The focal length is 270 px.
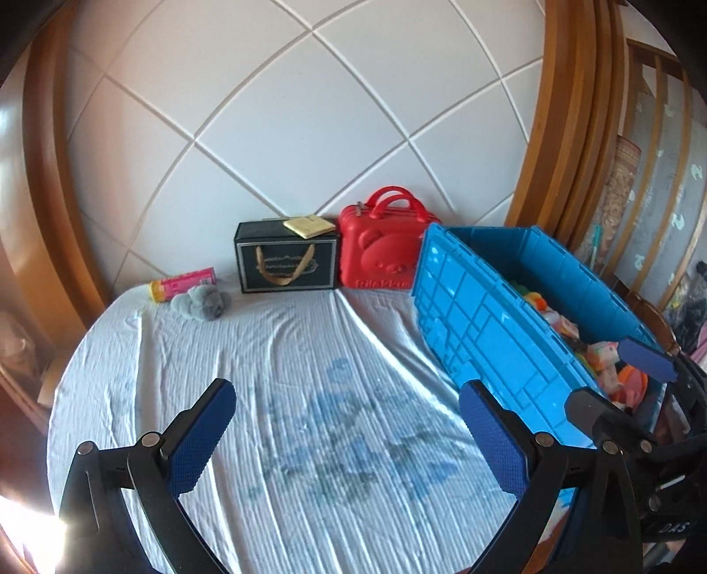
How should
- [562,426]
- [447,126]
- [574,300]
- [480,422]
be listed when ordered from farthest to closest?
1. [447,126]
2. [574,300]
3. [562,426]
4. [480,422]

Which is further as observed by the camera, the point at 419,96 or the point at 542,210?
the point at 542,210

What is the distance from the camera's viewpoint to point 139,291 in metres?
0.70

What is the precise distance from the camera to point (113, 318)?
61.3cm

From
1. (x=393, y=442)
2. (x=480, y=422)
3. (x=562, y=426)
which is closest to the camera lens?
(x=480, y=422)

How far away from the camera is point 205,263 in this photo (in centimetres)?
79.6

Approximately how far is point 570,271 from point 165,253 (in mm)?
1197

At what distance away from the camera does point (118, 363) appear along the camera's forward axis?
1.669 feet

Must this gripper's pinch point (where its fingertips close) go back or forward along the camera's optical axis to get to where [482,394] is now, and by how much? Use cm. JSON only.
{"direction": "back", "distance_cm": 3.7}

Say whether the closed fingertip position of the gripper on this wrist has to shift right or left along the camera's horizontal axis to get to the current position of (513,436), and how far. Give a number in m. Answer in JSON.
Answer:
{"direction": "right", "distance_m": 0.053}

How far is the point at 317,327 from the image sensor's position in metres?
0.69

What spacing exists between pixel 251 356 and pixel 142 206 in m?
0.57

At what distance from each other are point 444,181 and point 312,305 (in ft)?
1.89

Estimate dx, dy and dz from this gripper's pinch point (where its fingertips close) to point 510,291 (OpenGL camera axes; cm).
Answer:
(24.8, 5.1, -23.7)

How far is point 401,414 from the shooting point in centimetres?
52.8

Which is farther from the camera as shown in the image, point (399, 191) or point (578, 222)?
point (578, 222)

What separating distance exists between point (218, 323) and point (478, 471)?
2.317 feet

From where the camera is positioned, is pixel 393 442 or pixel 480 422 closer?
pixel 480 422

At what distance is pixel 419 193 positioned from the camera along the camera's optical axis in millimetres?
804

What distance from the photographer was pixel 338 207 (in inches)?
30.84

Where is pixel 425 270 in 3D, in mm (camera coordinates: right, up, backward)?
(163, 67, -567)

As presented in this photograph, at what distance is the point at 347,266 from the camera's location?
2.448 ft

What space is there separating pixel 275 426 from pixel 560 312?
76.0 centimetres

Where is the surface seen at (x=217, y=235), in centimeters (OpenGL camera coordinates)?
(-39.9, 20.4, -74.7)

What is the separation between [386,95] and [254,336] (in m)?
0.73

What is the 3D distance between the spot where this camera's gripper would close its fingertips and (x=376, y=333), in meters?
0.57

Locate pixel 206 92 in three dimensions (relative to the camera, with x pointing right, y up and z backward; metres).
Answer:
(-0.361, 0.533, -0.467)
